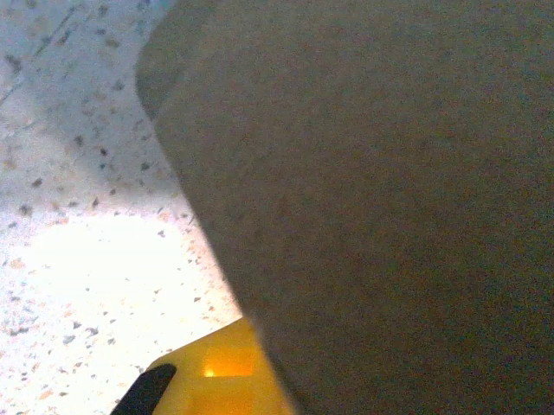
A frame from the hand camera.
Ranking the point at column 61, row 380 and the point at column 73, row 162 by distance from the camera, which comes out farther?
the point at column 61, row 380
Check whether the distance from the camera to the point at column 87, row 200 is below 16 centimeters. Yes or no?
yes
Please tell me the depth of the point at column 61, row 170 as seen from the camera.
roughly 9.9 centimeters
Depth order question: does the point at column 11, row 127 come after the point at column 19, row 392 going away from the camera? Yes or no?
no
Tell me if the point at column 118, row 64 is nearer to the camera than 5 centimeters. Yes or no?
no
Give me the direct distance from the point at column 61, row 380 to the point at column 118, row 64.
roughly 11.7 centimeters
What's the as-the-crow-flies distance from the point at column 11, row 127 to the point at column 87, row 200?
roughly 2.8 centimeters
